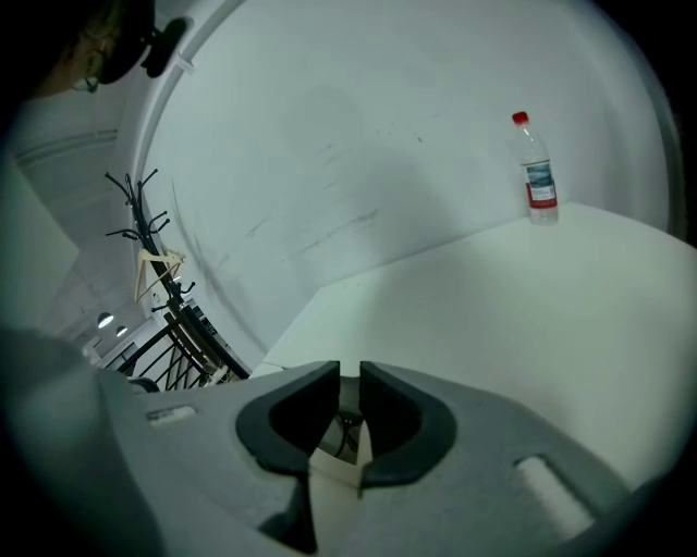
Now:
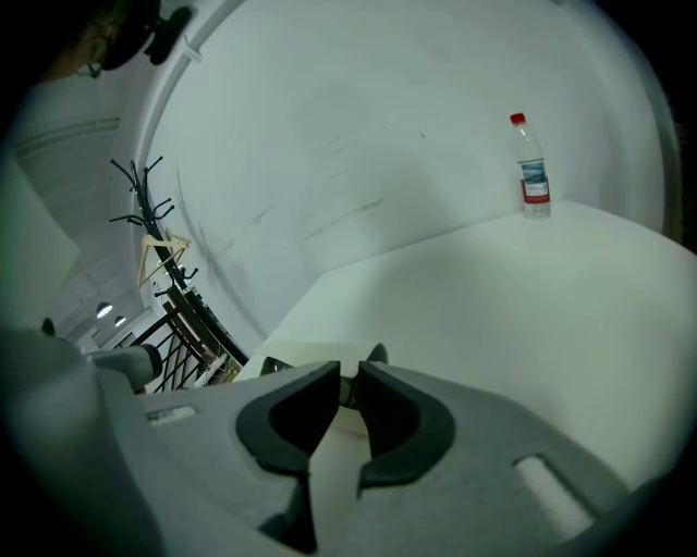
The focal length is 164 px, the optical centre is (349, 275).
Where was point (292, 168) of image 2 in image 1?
[285, 179]
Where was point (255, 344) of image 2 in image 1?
[256, 358]
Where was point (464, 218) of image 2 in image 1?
[467, 225]
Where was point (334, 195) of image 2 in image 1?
[329, 206]
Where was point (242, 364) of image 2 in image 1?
[242, 379]
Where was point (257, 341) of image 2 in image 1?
[258, 354]
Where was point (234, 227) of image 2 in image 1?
[229, 241]
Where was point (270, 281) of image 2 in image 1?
[268, 295]
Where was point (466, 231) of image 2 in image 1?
[470, 239]
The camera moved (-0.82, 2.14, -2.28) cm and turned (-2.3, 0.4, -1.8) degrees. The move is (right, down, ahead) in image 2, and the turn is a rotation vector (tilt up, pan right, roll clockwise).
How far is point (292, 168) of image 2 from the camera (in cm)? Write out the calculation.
Same point in image 1: (285, 179)
Lens distortion: too large to triangulate
Depth ≈ 43.5 cm
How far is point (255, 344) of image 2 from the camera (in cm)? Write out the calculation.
Same point in image 1: (256, 358)
Lens distortion: too large to triangulate
Depth ≈ 105.0 cm
